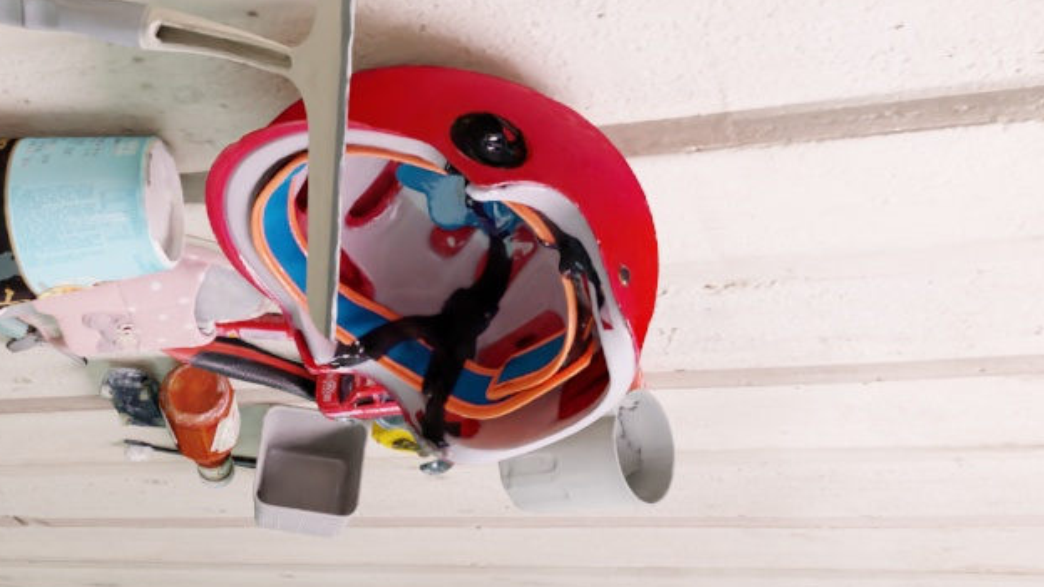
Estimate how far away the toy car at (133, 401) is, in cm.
127.8
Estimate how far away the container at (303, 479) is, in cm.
133.4
